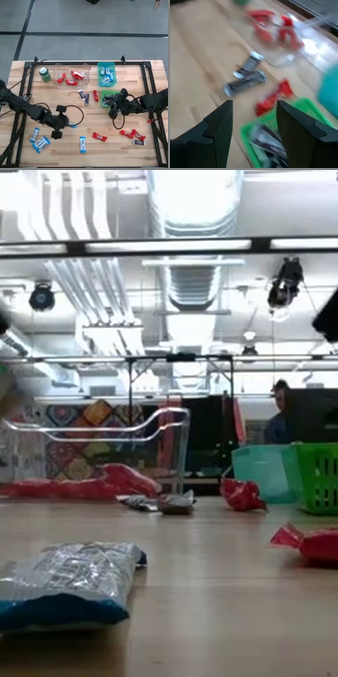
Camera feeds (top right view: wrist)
Identify the one closer to the camera: pixel 278,32 or the loose red wrapped bar at pixel 271,97.
A. pixel 278,32
B. the loose red wrapped bar at pixel 271,97
=> B
Which is more close to camera, pixel 304,146 or pixel 300,81?
A. pixel 300,81
B. pixel 304,146
=> B
What is the distance between the camera and pixel 226,17?
A. 46.0 centimeters
B. 22.2 centimeters
=> A
Can you tell if pixel 334,44 is closer to the camera than pixel 318,101?
A. No
B. Yes
=> A
